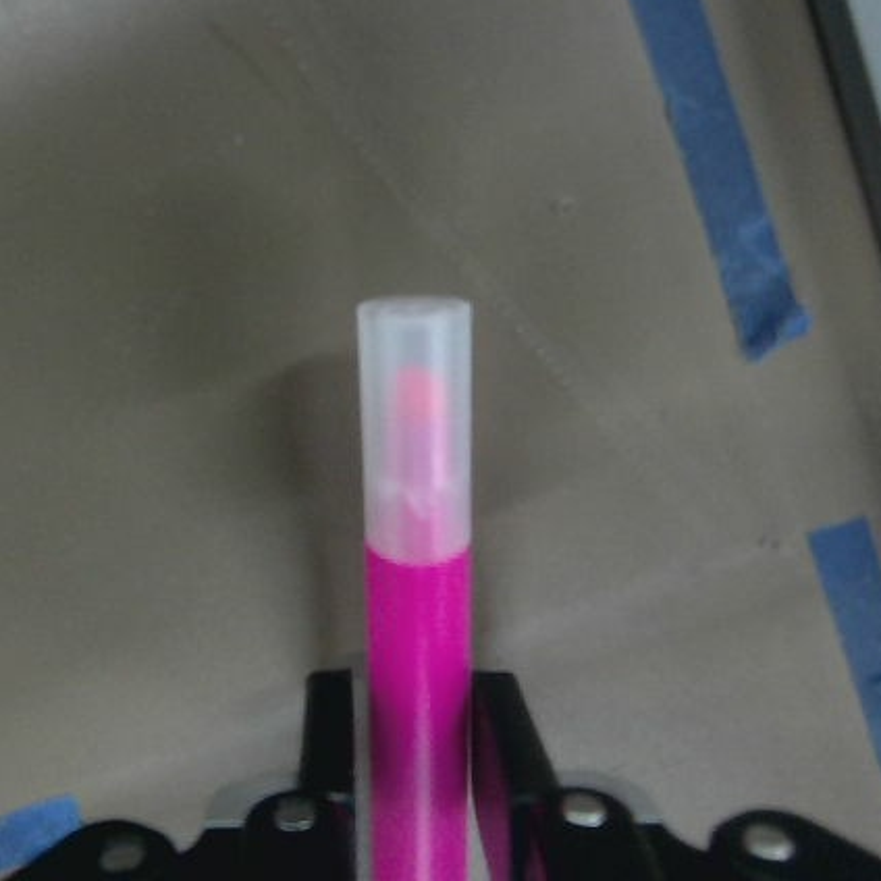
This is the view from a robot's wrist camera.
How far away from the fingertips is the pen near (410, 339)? 2.7 inches
